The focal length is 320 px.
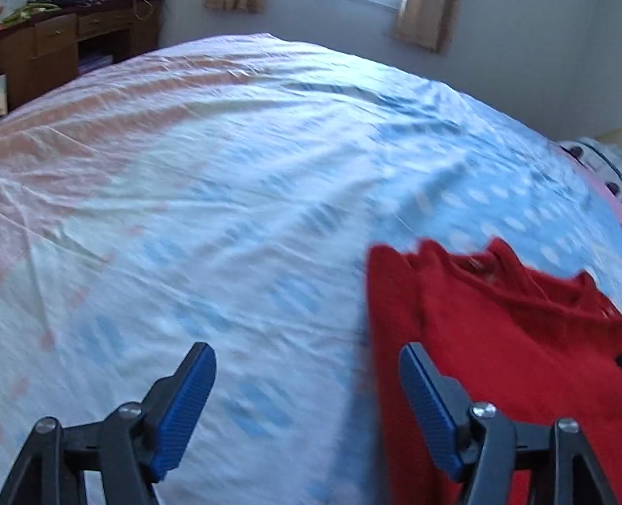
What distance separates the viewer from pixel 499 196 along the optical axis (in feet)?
1.17

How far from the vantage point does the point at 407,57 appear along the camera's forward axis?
159.9 cm

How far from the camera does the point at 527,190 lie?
40.2cm

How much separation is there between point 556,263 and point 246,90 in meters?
0.48

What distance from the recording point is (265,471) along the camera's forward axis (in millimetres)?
109

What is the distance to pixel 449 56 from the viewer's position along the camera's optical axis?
1.52 m

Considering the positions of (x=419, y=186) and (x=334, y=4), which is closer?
(x=419, y=186)

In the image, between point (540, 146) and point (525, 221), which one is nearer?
point (525, 221)

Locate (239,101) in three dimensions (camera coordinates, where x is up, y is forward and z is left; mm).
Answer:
(200, 377, 94)

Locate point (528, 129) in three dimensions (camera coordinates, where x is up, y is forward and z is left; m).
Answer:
(0.494, 0.962, -0.860)

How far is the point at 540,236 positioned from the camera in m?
0.31

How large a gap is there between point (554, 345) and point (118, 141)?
0.42 m

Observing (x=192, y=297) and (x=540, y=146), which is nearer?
(x=192, y=297)

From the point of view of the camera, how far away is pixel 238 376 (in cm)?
13.9

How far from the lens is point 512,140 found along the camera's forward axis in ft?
2.17

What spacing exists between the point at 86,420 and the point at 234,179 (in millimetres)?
206

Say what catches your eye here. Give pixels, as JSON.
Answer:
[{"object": "cluttered wooden desk", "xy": [71, 37]}]

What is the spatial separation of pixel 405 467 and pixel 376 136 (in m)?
0.36
